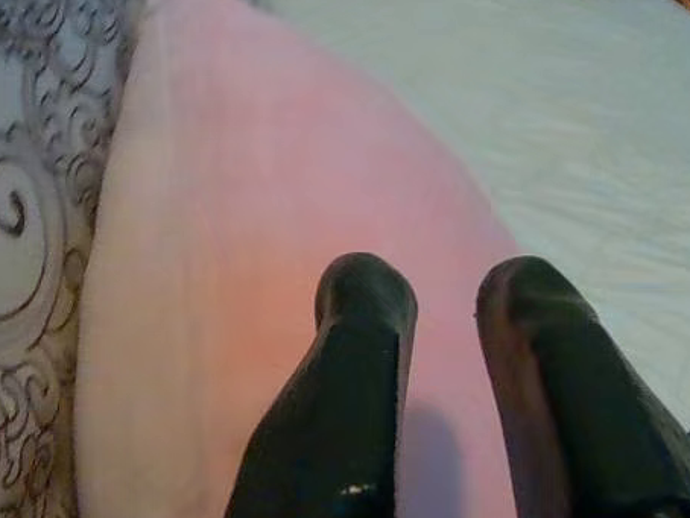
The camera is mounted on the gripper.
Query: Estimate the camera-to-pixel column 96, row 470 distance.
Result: Roughly 16.2 centimetres
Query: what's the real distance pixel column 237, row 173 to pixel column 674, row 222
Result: Roughly 47.6 centimetres
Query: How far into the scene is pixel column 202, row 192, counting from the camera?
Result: Roughly 20.7 centimetres
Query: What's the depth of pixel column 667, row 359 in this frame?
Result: Roughly 41.6 centimetres
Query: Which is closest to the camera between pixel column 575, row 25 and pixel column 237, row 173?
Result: Pixel column 237, row 173
